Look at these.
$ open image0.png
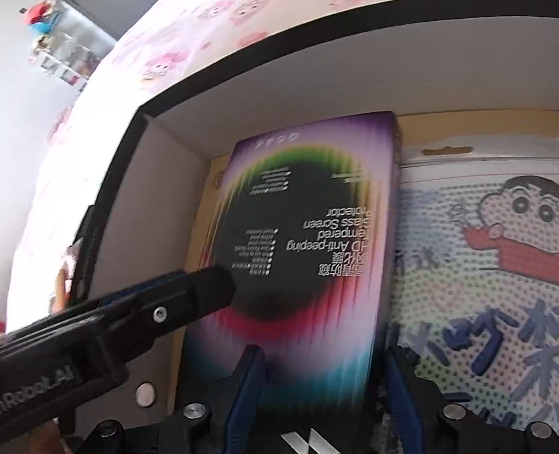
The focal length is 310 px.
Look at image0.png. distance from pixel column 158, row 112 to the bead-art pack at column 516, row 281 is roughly 21.0 centimetres
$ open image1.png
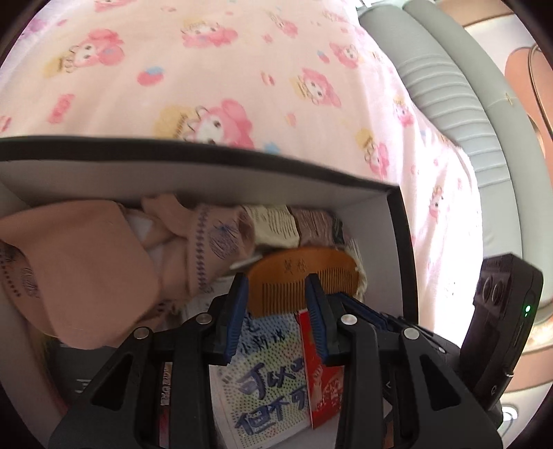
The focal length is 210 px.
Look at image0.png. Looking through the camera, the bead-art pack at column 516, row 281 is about 8.7 centimetres away.
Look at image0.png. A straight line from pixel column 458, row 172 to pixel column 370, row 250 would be 5.4 centimetres long.
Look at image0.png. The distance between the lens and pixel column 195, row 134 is 19.7 centimetres.
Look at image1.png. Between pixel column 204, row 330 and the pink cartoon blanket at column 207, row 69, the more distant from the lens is the pink cartoon blanket at column 207, row 69.
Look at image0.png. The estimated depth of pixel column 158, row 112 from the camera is 17.9 centimetres.
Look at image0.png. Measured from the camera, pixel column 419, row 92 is 13.1 centimetres away.
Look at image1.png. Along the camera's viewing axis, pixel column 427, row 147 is 37.4 centimetres out.
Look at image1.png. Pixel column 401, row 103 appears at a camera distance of 38.5 centimetres.
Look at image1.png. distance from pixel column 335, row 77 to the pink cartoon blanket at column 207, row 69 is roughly 25.3 centimetres
